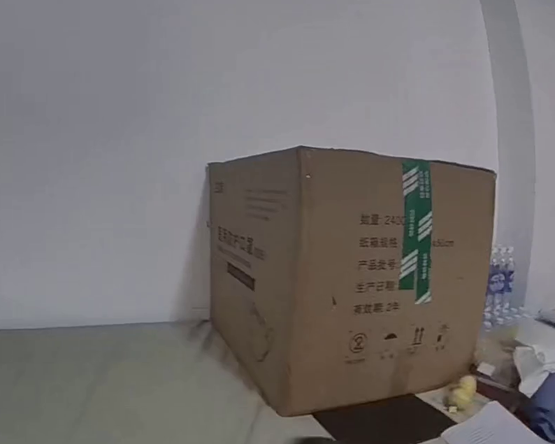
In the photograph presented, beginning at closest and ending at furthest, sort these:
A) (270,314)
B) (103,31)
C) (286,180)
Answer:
(286,180) → (270,314) → (103,31)

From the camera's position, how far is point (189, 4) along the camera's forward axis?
1.15 metres

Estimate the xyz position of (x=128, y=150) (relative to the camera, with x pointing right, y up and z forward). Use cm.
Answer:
(-42.7, 22.0, 111.9)

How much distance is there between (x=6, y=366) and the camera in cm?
72.2

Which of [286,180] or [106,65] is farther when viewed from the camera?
[106,65]

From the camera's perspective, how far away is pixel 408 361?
81.9cm

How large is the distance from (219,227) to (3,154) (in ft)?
2.21

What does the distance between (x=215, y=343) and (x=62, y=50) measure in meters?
0.96

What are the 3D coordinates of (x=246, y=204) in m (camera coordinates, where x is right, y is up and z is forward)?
(-0.070, 0.040, 0.923)

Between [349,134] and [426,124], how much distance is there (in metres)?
0.40

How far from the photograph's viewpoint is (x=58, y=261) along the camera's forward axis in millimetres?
1047

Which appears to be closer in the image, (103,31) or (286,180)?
(286,180)

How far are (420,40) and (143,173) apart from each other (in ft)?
4.12

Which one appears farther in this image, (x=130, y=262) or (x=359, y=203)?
(x=130, y=262)

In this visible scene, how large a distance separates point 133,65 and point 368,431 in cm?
112.0

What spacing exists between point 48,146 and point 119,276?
0.45 meters

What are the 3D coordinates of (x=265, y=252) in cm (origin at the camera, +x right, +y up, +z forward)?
(-2.3, -6.1, 82.1)

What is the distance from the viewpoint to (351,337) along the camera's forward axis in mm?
747

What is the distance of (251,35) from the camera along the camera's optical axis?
1248 millimetres

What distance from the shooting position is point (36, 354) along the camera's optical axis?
32.31 inches

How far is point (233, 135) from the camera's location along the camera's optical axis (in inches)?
49.35

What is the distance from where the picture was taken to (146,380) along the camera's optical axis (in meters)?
0.78

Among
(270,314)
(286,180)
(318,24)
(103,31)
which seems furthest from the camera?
(318,24)
